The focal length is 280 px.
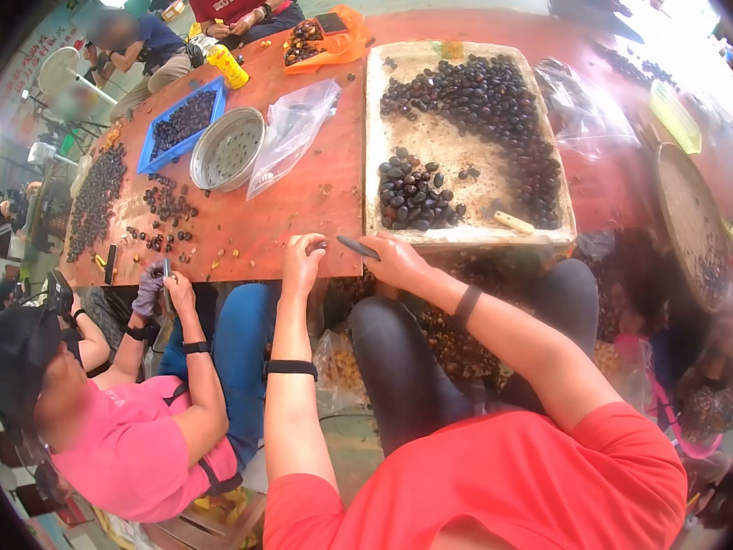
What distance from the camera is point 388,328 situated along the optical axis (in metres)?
0.42

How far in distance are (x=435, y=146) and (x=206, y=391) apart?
716 mm

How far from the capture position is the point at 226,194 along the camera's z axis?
0.64m

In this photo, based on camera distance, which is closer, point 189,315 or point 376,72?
point 189,315

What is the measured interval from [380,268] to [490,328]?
7.57 inches

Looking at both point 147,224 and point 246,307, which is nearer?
point 246,307

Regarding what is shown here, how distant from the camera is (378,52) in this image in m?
0.60

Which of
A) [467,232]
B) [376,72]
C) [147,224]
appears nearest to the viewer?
[467,232]

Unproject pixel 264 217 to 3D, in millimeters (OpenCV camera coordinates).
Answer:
(-235, -133, 609)

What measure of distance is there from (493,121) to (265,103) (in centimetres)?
63.8

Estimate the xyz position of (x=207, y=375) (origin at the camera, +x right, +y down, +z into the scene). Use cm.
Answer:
(-33.1, 20.7, 49.0)

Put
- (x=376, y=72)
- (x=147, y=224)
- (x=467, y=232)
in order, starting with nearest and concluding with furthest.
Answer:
(x=467, y=232), (x=376, y=72), (x=147, y=224)

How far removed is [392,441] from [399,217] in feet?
1.39

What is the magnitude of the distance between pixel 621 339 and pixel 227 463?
1.31m

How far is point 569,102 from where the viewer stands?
474 millimetres

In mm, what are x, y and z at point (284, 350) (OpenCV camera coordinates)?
(-134, 122, 436)

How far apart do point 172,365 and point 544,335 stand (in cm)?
110.8

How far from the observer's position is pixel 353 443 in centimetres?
90.2

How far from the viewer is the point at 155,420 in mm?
372

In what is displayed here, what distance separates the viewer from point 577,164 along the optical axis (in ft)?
1.72

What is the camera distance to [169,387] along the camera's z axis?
50.7 cm

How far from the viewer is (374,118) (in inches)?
22.86
